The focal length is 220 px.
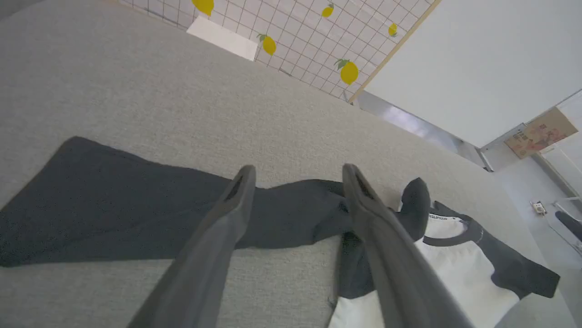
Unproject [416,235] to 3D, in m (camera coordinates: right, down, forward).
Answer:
(0.148, 0.093, 0.258)

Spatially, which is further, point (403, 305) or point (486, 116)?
point (486, 116)

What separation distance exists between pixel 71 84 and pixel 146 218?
0.547ft

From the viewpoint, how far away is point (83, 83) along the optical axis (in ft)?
0.740

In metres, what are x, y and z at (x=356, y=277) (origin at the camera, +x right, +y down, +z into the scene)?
(0.069, 0.125, 0.228)

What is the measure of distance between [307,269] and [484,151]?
1.870 metres

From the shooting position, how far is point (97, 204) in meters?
0.172

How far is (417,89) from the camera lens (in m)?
1.169

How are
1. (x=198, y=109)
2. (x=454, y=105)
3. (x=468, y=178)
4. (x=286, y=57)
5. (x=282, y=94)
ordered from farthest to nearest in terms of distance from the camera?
1. (x=454, y=105)
2. (x=286, y=57)
3. (x=468, y=178)
4. (x=282, y=94)
5. (x=198, y=109)

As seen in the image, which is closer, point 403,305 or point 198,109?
point 403,305

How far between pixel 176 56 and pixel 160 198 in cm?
21.4

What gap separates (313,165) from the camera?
0.976 ft

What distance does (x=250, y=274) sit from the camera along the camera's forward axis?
193mm

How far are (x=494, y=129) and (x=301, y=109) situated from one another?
1639 millimetres

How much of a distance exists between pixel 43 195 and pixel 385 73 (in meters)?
1.238

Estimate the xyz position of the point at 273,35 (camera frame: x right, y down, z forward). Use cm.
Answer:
(-5.9, -43.9, 81.3)

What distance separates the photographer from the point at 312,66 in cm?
90.3

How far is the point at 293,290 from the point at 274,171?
123 millimetres

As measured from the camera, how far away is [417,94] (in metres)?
1.196

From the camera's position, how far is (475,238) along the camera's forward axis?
0.304 meters

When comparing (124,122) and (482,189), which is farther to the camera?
(482,189)

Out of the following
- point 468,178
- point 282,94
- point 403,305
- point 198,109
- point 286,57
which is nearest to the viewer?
point 403,305

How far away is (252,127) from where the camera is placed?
0.289 m
